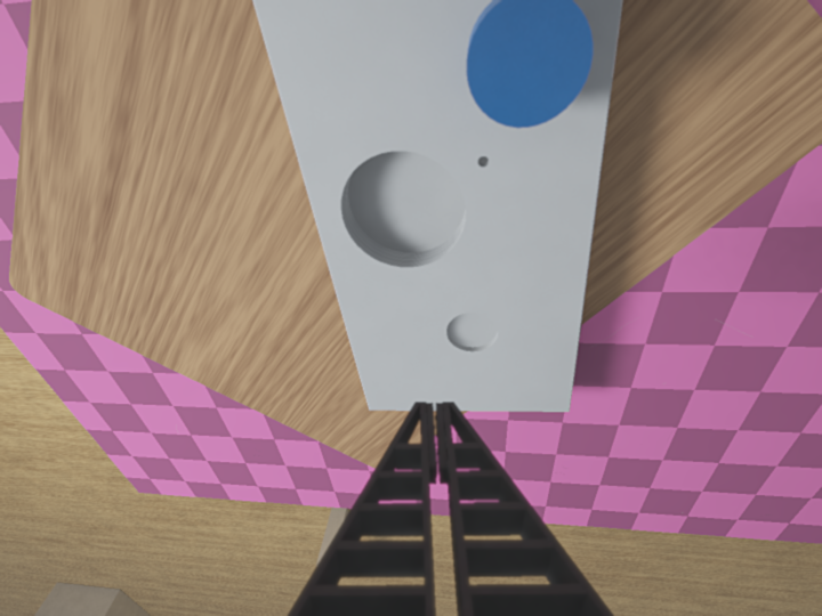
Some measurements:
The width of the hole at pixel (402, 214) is 5 centimeters.
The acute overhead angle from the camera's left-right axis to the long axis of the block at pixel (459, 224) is 82 deg.
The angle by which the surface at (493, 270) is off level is 0 deg.
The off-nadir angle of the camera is 38 deg.
